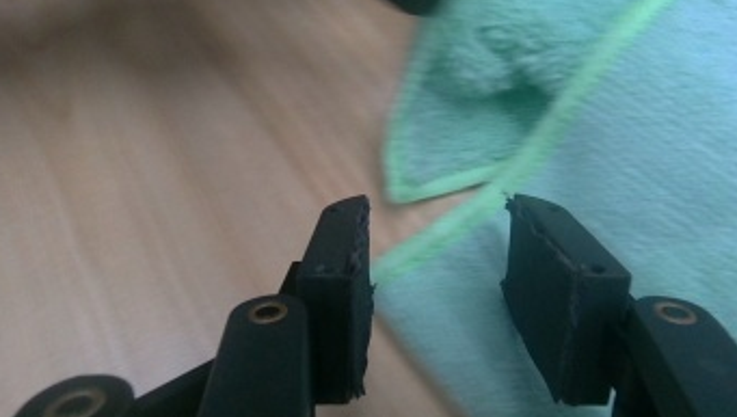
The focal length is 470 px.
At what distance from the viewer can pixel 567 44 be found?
130 millimetres

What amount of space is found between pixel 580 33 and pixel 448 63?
0.126 feet

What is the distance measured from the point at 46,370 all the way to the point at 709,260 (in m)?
0.178

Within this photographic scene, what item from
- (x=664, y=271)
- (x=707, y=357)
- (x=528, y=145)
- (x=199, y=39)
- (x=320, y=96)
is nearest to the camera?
(x=707, y=357)

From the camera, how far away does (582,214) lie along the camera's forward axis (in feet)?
0.404

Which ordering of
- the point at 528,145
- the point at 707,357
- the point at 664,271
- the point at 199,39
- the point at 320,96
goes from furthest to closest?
the point at 199,39 → the point at 320,96 → the point at 528,145 → the point at 664,271 → the point at 707,357

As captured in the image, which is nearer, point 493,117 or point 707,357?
point 707,357

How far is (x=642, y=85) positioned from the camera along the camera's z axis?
0.131 m

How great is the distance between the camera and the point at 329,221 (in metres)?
0.090

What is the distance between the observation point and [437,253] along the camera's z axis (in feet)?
0.417

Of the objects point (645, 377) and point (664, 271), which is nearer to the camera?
point (645, 377)

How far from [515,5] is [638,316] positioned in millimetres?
99

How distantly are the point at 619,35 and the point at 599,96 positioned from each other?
1.9 centimetres

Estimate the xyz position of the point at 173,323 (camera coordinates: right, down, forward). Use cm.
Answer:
(-5.3, 3.1, 13.2)

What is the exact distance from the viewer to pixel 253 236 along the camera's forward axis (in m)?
0.139

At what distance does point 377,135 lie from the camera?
147 millimetres

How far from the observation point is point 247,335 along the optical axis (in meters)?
0.065

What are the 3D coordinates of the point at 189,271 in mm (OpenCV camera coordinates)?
(-51, 18, 138)

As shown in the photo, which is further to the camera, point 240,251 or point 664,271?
point 240,251

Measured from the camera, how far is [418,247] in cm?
12.9

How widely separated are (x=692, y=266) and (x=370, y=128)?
0.097 metres

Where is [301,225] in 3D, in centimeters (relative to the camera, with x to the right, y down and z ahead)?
(-1.9, 0.5, 13.8)

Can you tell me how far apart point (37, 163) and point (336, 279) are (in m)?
0.145
